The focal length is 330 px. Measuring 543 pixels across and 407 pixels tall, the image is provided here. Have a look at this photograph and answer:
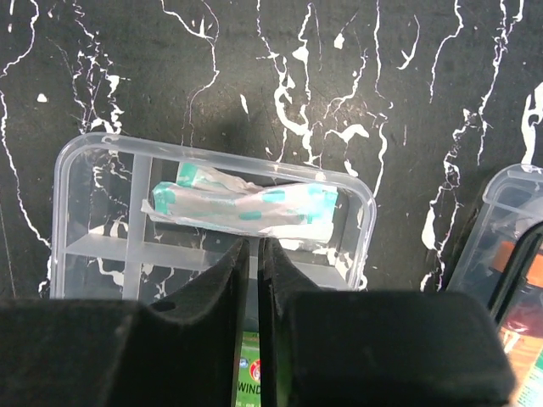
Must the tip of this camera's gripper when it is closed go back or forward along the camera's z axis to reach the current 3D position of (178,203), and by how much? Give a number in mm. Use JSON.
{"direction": "forward", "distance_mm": 28}

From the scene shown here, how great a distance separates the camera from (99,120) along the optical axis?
0.17 metres

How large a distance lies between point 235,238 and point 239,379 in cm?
7.9

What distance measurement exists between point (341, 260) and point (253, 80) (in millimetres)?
115

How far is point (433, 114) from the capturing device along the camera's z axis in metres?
0.19

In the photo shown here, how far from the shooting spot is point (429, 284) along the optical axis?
0.21 m

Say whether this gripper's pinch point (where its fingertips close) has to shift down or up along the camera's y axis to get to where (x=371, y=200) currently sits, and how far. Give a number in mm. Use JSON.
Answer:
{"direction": "up", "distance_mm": 20}

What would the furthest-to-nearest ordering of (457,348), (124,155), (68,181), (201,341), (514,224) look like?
(514,224) → (124,155) → (68,181) → (201,341) → (457,348)

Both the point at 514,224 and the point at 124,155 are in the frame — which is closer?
the point at 124,155

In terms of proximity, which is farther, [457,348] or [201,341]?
[201,341]

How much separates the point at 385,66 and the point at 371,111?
0.080ft

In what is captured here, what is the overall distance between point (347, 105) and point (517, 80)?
10.0 centimetres

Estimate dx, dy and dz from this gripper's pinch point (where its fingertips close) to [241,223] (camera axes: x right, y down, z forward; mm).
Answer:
(-9, -8, 34)

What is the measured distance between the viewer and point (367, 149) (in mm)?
188

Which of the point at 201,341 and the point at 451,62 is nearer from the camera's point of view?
the point at 201,341

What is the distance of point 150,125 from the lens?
0.573 feet

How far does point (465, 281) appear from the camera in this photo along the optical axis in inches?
8.10

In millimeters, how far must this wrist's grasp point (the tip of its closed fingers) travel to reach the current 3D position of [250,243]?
48

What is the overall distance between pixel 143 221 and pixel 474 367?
0.591 feet

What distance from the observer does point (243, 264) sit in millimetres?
128

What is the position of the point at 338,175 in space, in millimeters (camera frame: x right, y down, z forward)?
(37, -17, 185)

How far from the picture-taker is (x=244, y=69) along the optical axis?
17.3 centimetres

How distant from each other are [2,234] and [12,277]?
26mm

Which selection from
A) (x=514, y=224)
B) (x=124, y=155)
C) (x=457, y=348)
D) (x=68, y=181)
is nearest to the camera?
(x=457, y=348)

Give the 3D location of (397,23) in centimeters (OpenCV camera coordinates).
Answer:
(6.6, -9.7, 17.4)

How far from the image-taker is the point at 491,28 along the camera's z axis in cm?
17.9

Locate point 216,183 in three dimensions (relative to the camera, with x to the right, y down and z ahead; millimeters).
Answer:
(-30, -12, 179)
